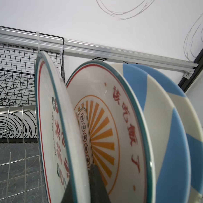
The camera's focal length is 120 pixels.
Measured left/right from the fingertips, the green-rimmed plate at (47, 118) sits 56 millimeters to the left.
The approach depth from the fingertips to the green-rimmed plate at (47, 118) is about 94 millimeters.
